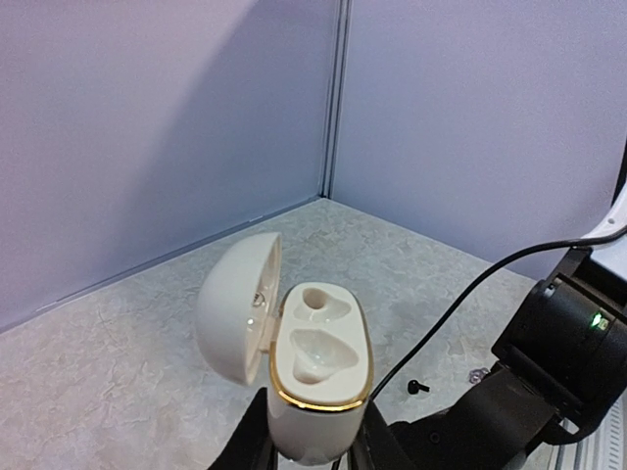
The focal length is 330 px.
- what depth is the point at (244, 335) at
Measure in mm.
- 70 mm.
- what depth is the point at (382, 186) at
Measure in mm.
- 910 mm.
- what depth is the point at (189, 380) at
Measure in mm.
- 373 mm.
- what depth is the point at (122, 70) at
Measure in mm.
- 443 mm.
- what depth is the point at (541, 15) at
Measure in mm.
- 501 mm.
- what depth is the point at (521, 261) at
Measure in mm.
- 712 mm.
